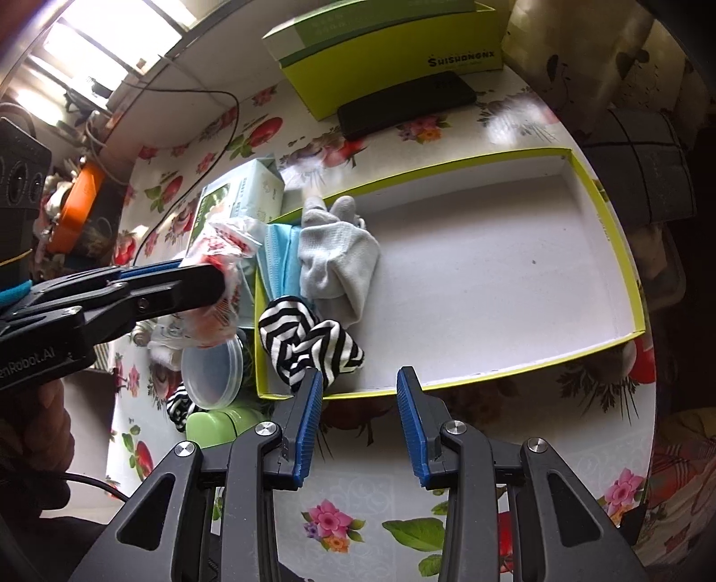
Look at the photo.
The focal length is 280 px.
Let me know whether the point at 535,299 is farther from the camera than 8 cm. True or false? true
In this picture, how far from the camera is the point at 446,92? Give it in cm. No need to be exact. 23 cm
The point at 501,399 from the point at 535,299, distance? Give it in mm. 74 mm
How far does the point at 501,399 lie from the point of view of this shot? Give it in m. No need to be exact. 0.16 m
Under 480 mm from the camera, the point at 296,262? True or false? true
